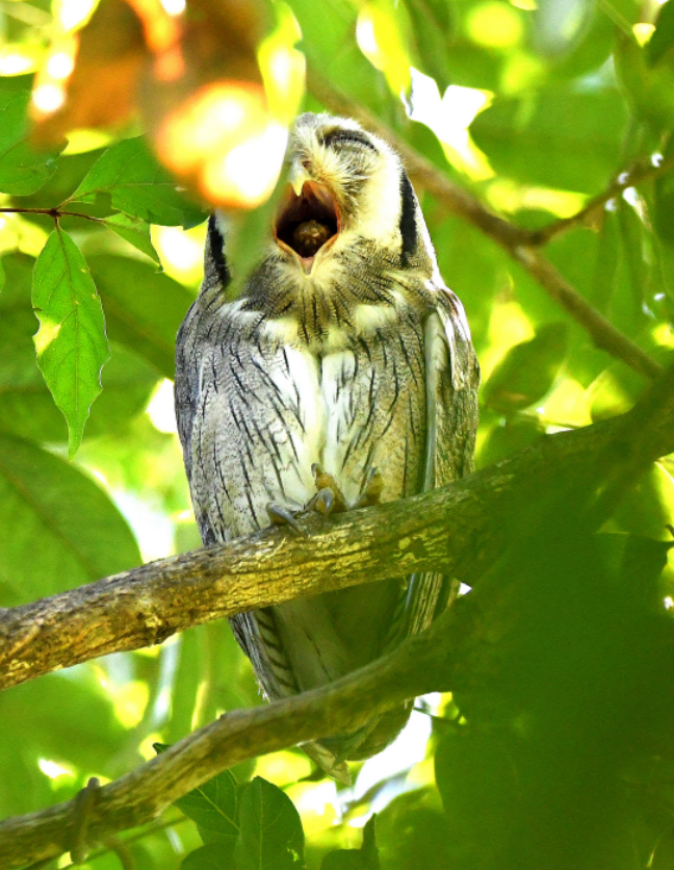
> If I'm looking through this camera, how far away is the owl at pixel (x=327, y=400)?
0.581 m
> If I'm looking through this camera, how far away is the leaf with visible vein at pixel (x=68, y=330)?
0.435 m
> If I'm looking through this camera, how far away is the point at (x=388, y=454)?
0.581 m
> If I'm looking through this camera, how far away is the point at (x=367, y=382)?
0.583 m
